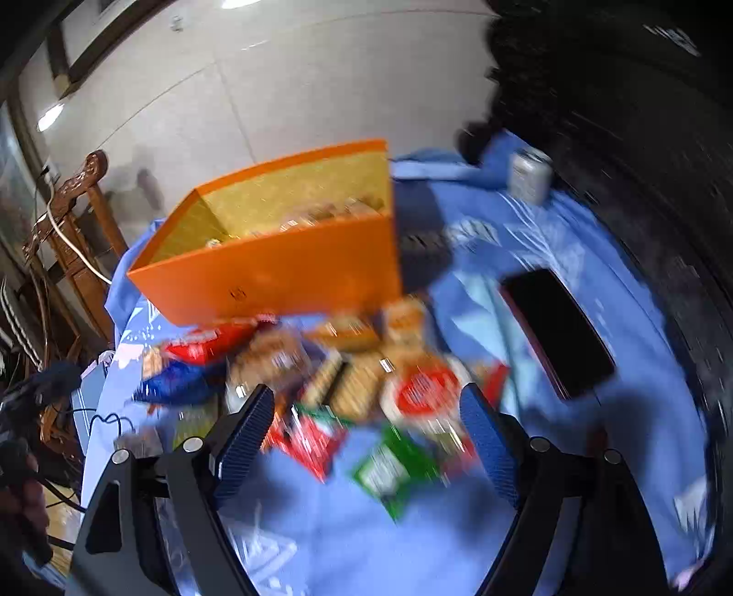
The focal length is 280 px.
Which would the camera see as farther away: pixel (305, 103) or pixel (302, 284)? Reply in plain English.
Of the pair pixel (305, 103) and pixel (302, 284), the one farther out is pixel (305, 103).
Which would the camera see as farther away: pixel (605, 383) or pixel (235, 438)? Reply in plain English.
Of the pair pixel (605, 383) and pixel (235, 438), the one farther out is pixel (605, 383).
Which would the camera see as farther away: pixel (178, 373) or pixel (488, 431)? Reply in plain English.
Of the pair pixel (178, 373) and pixel (488, 431), the one farther out is pixel (178, 373).
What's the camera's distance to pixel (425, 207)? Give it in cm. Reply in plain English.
From the look of it, pixel (425, 207) is 40.4 cm from the camera.
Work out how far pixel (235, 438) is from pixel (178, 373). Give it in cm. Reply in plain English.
distance from pixel (235, 438) to pixel (178, 373) is roughly 20.3 cm
